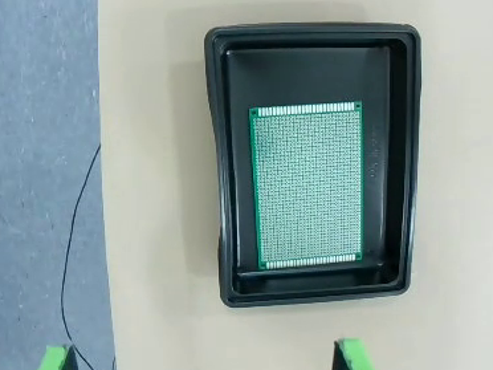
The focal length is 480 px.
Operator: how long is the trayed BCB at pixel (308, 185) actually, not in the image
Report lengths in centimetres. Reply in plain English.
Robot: The estimated length of the trayed BCB at pixel (308, 185) is 11.8 centimetres.
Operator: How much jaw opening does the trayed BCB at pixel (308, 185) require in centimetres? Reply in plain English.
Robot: For the trayed BCB at pixel (308, 185), the width is 7.8 centimetres.
